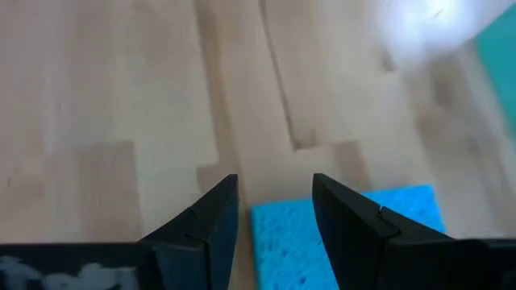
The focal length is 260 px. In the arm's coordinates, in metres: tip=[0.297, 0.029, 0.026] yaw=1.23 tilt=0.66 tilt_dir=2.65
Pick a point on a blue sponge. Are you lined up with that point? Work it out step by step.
Blue sponge: at (292, 243)
Going straight down, the gripper lands at: (266, 197)
Offset right in the picture ≈ 0.013 m
Offset up in the picture ≈ -0.024 m
Picture right, in the arm's axes = (cos(yaw), sin(yaw)) = (cos(1.23), sin(1.23)) = (0.334, 0.942)
Picture up, in the arm's axes = (-sin(yaw), cos(yaw)) = (-0.942, 0.334)
Move = offset right * picture right + offset up * picture up = 0.013 * (0.334, 0.942) + (-0.024) * (-0.942, 0.334) = (0.027, 0.004) m
Goal = tip + move = (0.297, 0.029) + (0.027, 0.004) = (0.324, 0.033) m
Distance to move = sqrt(0.027^2 + 0.004^2) = 0.027 m
Lined up (within 0.02 m)? 0.027 >= 0.02, so no
